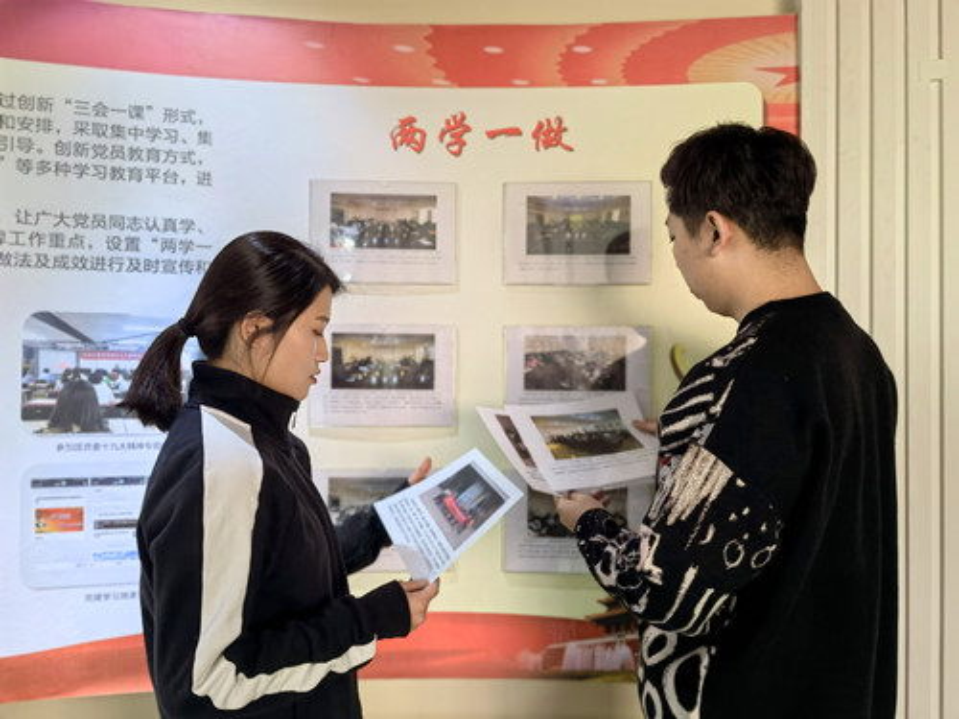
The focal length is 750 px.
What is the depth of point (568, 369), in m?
1.524
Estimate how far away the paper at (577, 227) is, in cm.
152.8
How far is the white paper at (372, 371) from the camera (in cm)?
154.0
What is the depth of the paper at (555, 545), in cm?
152.8
